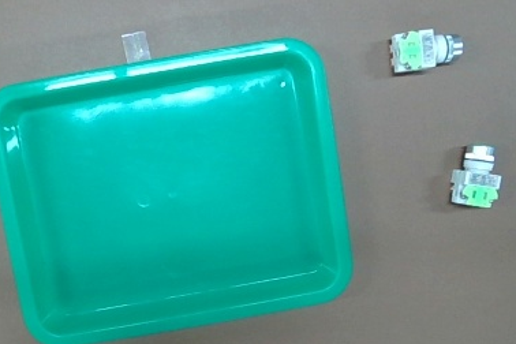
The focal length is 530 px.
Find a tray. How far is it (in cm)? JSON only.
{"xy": [169, 186], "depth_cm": 54.3}
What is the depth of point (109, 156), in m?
0.537
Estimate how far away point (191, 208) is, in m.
0.547
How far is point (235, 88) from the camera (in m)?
0.533
